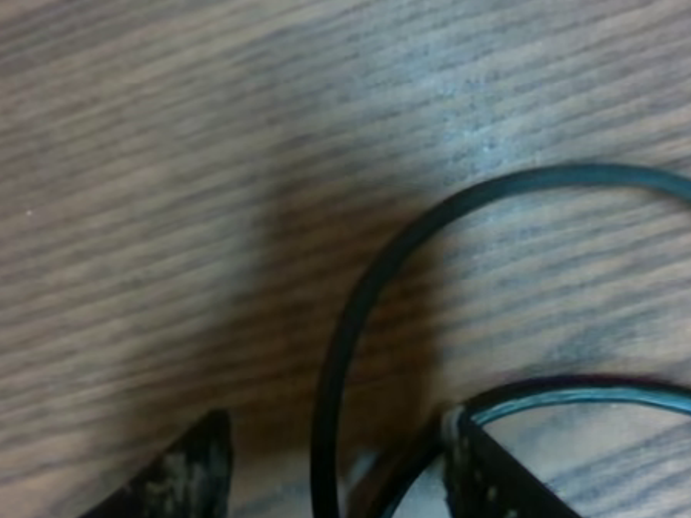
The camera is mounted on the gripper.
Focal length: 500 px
The distance from the camera to point (347, 192) is 10 centimeters.
The picture puts point (448, 357) at a depth of 10 centimeters.
The distance from the camera to point (588, 74) comes out to 9 centimeters.
The depth at point (519, 369) is 10 centimeters.
The actual distance between point (373, 257) and point (407, 43) is close to 4 centimeters.
In the real scene, point (448, 357) and point (182, 108) are separated by 7 centimeters, point to point.
The depth of point (373, 257) is 10 centimeters.
